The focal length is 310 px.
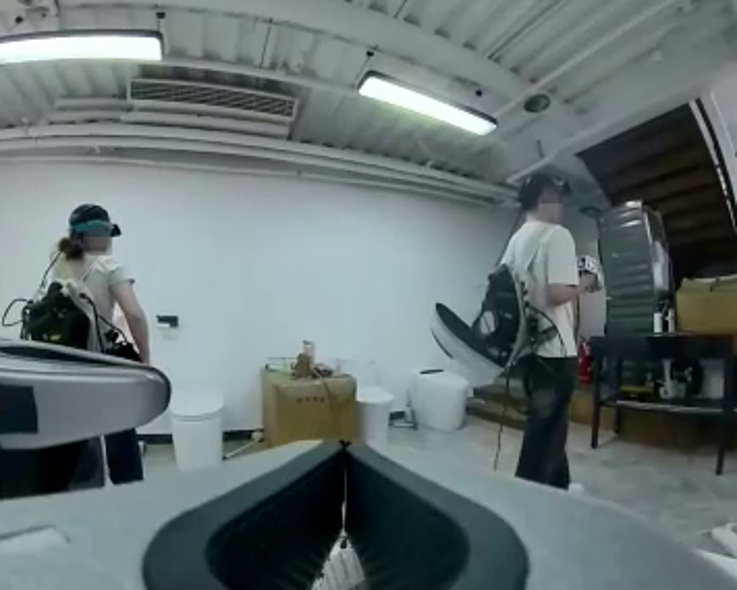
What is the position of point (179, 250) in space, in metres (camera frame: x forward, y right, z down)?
(2.450, -1.640, -0.386)

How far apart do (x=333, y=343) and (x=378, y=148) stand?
7.024ft

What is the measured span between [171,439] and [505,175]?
178.62 inches

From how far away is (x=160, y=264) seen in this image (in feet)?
7.790

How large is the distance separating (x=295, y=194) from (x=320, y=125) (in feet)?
2.333

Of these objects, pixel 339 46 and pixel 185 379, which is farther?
pixel 185 379

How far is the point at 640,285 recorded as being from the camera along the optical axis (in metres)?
2.362

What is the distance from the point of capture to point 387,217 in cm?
334.1

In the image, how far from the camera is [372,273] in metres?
3.189

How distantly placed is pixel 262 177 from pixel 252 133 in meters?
0.504

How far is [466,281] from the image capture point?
371.4 centimetres

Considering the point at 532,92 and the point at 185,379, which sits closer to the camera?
the point at 532,92

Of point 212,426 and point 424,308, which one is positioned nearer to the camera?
point 212,426

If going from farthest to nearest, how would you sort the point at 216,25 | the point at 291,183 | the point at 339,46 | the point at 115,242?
the point at 291,183 → the point at 115,242 → the point at 339,46 → the point at 216,25

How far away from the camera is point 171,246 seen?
2.422 m

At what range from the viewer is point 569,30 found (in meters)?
1.577

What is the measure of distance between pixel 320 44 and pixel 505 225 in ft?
10.905

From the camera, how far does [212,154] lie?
2564 millimetres

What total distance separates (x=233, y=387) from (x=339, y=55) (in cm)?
278.6

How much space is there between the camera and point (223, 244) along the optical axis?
261.3cm

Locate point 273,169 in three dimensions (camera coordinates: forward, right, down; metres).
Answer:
(2.783, -0.901, -1.199)

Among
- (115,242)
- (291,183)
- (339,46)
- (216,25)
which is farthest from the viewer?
(291,183)

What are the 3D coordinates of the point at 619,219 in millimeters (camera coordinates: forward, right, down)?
(2517, 2380, -697)
